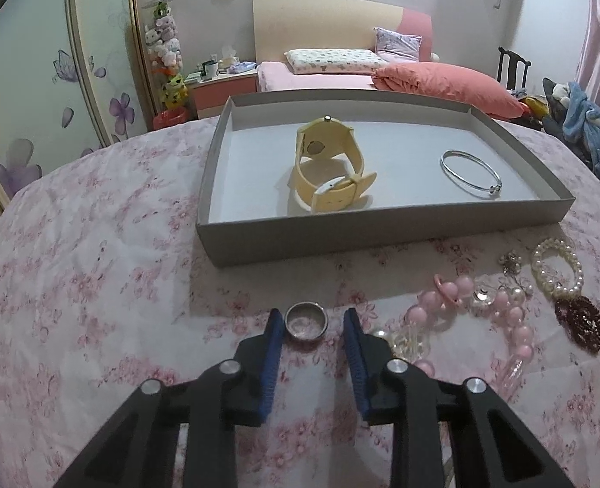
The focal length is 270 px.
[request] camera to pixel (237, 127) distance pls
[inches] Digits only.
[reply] 10.3
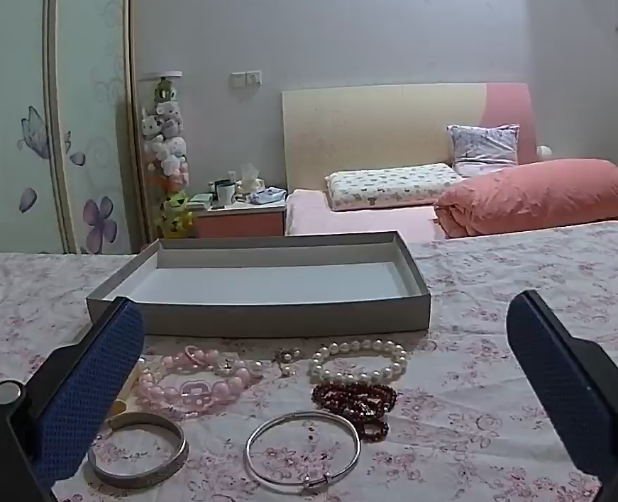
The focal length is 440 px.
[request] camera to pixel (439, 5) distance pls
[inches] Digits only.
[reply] 84.2
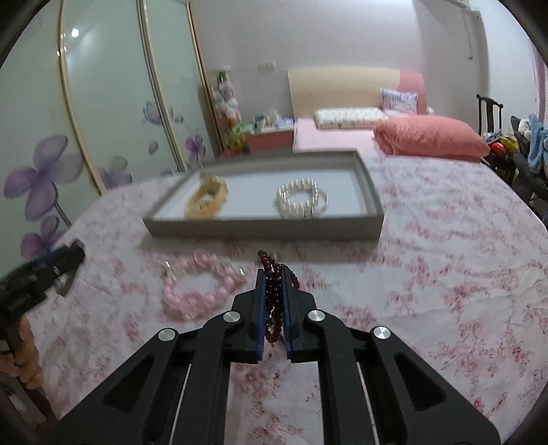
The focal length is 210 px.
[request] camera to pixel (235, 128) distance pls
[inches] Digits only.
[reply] 77.9
